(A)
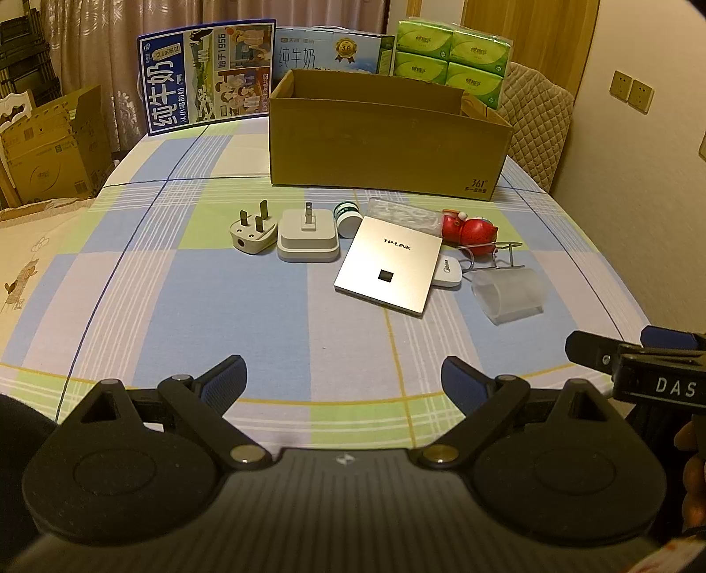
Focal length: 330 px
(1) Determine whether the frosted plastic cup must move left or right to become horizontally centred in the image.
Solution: left
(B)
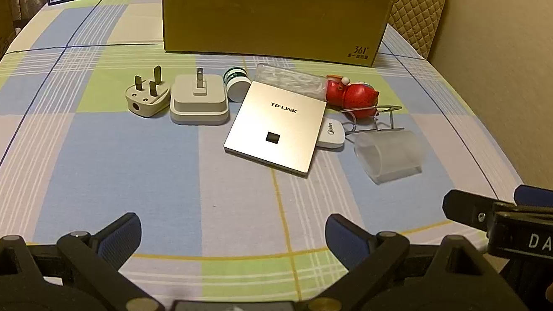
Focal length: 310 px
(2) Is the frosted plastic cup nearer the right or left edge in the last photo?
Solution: right
